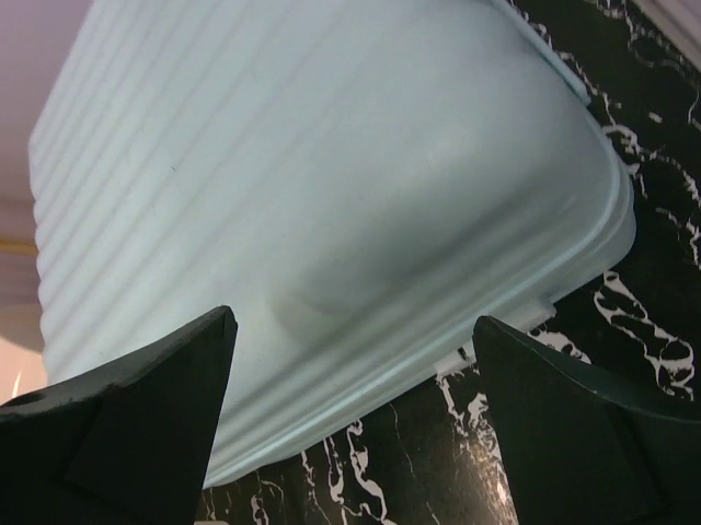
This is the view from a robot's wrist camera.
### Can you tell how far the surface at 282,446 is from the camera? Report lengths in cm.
About 30.8 centimetres

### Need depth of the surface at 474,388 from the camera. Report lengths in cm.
About 36.4 centimetres

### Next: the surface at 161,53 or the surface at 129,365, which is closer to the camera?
The surface at 129,365

